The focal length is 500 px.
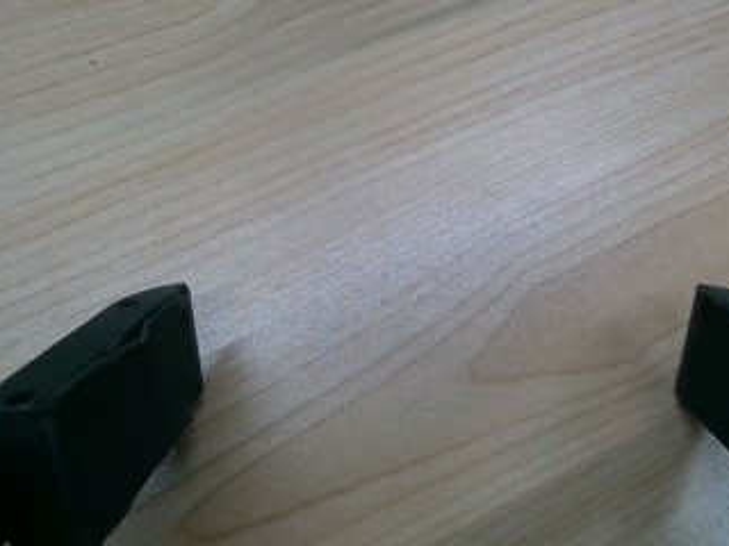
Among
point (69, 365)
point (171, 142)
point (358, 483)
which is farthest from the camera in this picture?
point (171, 142)

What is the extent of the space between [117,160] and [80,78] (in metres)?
0.032

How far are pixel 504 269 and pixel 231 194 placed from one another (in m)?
0.066

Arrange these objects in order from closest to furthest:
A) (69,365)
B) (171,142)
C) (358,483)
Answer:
(69,365)
(358,483)
(171,142)

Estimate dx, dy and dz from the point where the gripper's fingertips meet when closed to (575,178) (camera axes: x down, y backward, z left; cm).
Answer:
(-3.1, -0.4, -3.6)

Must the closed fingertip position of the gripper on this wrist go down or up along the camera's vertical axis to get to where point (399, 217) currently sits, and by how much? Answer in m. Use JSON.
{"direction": "up", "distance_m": 0.020}

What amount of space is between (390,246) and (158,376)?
2.19 inches

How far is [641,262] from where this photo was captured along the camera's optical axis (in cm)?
10.7

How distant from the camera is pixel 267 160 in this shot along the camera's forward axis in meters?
0.123

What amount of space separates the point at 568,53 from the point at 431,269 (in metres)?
0.079

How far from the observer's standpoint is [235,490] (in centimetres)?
9.1

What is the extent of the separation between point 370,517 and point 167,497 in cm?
3.7

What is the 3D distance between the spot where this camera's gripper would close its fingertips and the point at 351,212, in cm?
2.8

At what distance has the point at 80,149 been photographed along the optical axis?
4.99 inches

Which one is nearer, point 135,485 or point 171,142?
point 135,485

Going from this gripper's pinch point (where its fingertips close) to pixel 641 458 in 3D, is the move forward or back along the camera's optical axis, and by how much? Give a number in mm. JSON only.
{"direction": "back", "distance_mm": 23}

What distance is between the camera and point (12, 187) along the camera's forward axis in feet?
0.402

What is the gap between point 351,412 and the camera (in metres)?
0.096

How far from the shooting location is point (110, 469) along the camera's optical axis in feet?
0.215

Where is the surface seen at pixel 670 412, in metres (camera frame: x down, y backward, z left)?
(0.027, -0.093, -0.060)

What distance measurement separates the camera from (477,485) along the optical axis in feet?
0.293

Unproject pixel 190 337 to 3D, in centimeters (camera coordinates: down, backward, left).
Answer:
(1.1, -8.4, 2.9)

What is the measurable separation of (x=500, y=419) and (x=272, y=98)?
9.7cm

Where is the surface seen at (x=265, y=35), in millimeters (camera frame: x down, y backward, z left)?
(-68, -142, 28)

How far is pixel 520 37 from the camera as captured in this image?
0.139 m

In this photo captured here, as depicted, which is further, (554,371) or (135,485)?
(554,371)
